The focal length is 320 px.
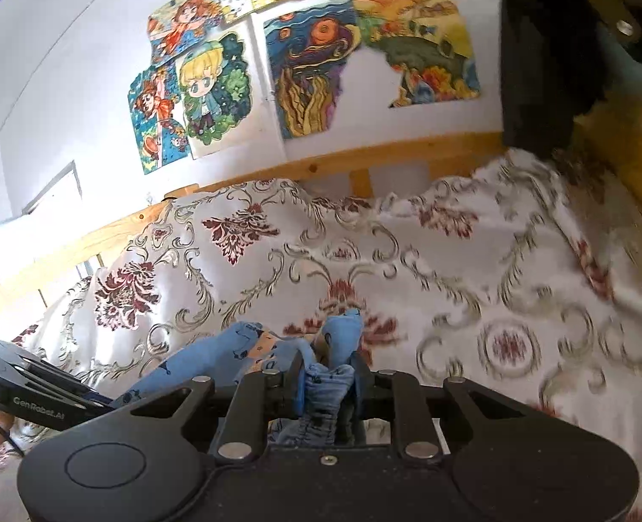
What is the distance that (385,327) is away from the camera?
0.37 m

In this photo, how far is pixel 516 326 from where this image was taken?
280 millimetres

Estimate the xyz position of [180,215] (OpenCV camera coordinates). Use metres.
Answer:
(-0.304, -0.101, 0.640)

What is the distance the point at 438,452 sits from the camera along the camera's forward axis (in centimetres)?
5.1

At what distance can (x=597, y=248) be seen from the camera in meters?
0.26

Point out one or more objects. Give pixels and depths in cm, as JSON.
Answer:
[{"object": "pants", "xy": [241, 346], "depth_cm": 26.7}]

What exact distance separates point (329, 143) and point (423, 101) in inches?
10.26

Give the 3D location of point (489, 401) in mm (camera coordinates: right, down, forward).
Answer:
(45, 37, 70)

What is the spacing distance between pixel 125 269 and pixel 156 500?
0.59m

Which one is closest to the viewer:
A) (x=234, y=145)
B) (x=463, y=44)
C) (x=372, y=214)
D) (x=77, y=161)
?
(x=372, y=214)

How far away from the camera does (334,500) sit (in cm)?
4.1

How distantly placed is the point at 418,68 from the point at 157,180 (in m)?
0.87

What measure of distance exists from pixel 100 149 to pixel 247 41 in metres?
0.74

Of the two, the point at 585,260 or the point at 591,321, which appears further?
the point at 585,260

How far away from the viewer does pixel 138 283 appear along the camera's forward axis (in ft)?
1.62

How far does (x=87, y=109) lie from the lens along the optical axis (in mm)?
950

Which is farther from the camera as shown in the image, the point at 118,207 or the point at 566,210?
the point at 118,207

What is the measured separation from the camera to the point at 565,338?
9.16 inches
